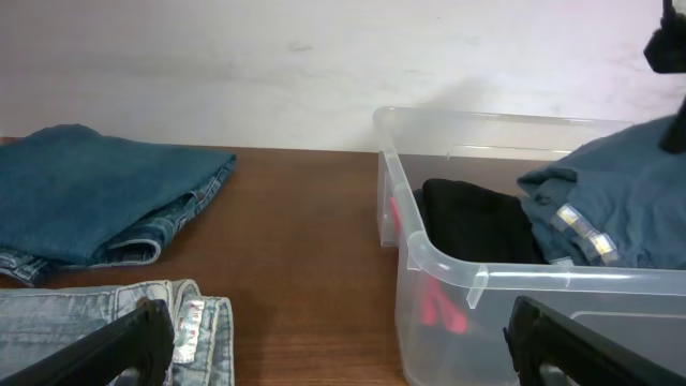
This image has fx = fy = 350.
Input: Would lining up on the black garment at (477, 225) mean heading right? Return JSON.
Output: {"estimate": true}
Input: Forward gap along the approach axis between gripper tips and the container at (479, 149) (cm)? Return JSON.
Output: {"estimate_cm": 33}
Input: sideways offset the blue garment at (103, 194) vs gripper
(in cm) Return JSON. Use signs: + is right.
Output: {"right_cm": -25}
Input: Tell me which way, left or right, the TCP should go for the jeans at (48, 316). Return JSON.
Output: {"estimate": "left"}
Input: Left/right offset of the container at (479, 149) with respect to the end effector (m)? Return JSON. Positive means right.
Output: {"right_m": 0.16}
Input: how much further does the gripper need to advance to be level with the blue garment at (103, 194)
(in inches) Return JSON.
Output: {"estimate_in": 10}
